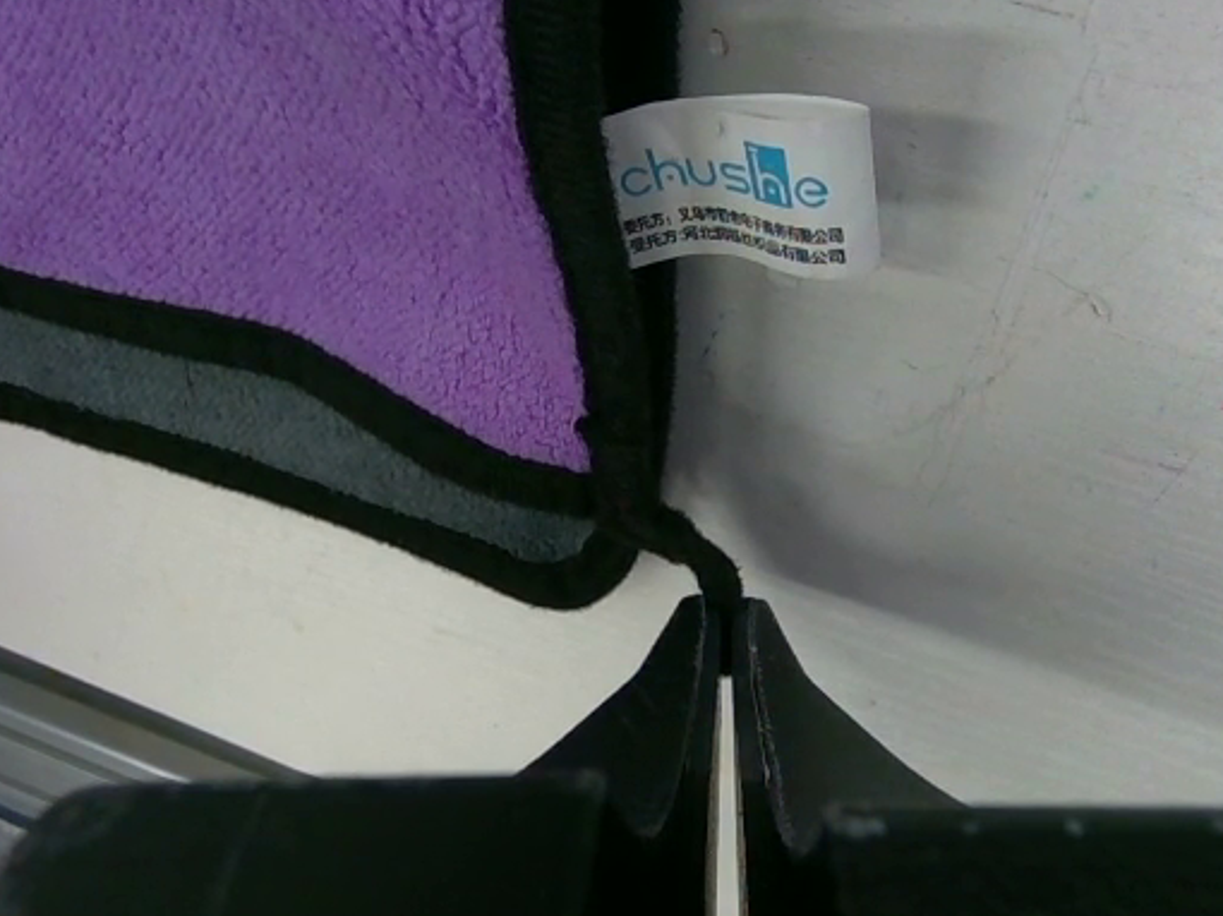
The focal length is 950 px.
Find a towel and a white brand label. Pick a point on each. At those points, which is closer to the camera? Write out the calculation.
Towel: at (238, 159), depth ≈ 14.4 cm
White brand label: at (739, 185), depth ≈ 11.7 cm
Comparison: 11.7 < 14.4
Answer: white brand label
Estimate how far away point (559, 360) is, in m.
0.14
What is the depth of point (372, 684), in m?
0.22
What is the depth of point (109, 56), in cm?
14.1
